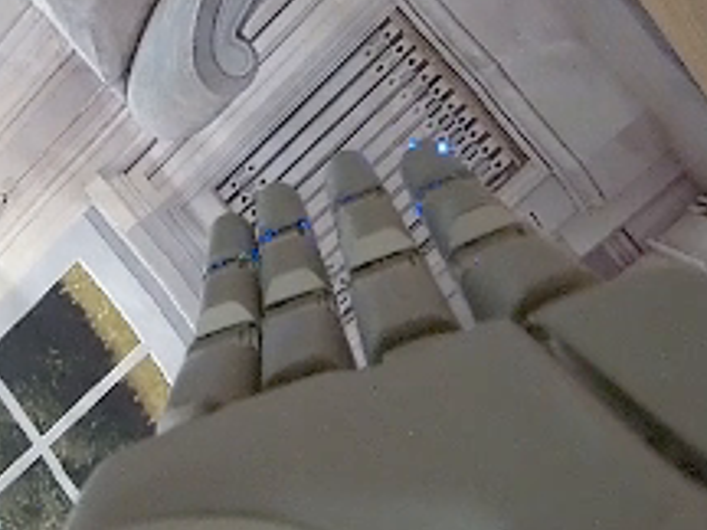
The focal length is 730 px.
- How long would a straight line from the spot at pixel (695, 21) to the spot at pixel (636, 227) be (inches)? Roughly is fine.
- 6 inches.
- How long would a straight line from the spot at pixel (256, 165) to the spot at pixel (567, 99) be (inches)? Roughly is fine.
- 9 inches.
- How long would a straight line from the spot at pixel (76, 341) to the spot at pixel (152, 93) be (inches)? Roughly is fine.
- 8 inches.
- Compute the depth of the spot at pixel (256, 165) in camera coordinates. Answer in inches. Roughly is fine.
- 22 inches.
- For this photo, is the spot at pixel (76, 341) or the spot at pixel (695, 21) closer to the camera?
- The spot at pixel (695, 21).
